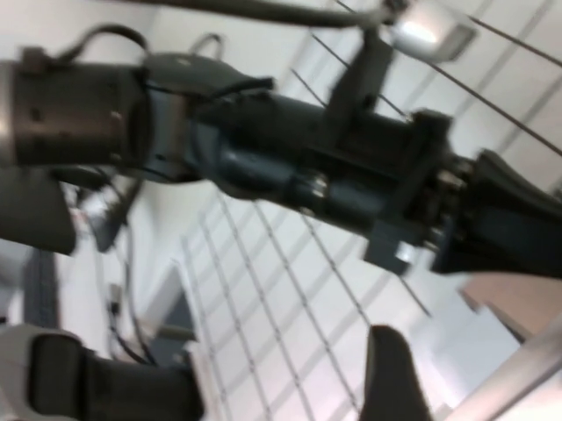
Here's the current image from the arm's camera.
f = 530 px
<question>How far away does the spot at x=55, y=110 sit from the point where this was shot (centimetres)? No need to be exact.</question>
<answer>Its depth is about 29 centimetres.</answer>
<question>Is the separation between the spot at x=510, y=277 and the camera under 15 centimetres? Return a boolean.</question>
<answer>false</answer>
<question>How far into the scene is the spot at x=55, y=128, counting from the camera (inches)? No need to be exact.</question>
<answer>Approximately 12 inches.</answer>
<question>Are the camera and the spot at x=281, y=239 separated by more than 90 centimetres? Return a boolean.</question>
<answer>false</answer>
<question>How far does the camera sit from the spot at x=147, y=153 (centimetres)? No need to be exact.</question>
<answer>It's roughly 30 centimetres from the lens.</answer>
